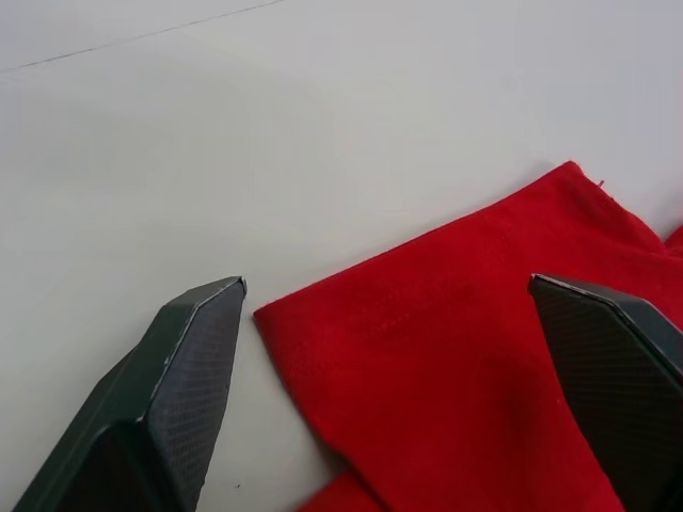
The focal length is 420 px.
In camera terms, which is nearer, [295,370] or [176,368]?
[176,368]

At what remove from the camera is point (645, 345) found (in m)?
0.063

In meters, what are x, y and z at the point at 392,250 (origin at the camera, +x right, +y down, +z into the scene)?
(0.014, -0.001, 0.116)

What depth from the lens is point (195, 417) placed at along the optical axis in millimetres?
68

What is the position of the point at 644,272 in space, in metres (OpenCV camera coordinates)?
(0.092, 0.005, 0.126)

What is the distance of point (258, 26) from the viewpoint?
14.7 centimetres

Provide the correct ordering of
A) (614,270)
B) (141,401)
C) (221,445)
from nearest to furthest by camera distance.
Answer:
(141,401) → (221,445) → (614,270)

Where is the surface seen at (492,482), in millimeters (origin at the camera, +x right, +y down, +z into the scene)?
(31, 46, 85)

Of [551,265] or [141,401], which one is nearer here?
[141,401]

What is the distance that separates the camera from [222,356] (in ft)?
0.266

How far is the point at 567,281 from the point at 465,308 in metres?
0.026

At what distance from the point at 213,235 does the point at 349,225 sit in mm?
36

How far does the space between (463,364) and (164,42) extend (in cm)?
13.3

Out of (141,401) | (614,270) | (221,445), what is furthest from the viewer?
(614,270)

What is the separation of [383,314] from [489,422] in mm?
34

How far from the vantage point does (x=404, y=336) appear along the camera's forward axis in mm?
101

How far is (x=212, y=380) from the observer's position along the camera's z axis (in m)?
0.076

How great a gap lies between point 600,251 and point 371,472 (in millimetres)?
99

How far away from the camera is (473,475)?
8.5 cm

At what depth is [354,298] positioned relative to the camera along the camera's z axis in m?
0.107

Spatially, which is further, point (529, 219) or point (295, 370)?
point (529, 219)

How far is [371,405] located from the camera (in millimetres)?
91

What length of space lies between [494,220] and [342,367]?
6.7 cm
